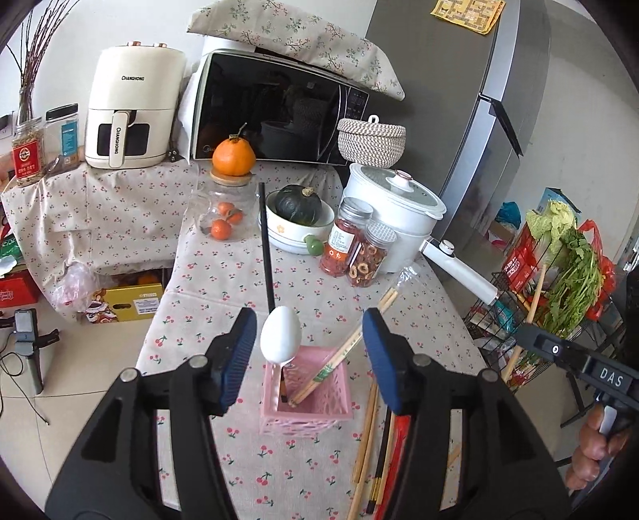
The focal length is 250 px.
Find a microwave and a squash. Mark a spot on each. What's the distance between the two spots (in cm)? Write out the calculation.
Microwave: at (291, 105), depth ≈ 50.8 cm
Squash: at (298, 205), depth ≈ 47.0 cm
Gap across the image ≈ 25.5 cm
Depth gap = 50.8 - 47.0 = 3.8 cm
Total distance = √(gap across the image² + depth gap²) = √(25.5² + 3.8²) = 25.8 cm
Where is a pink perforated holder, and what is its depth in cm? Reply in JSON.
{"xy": [327, 407], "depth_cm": 21.4}
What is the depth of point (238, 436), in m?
0.206
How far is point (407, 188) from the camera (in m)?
0.484
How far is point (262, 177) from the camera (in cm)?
63.2
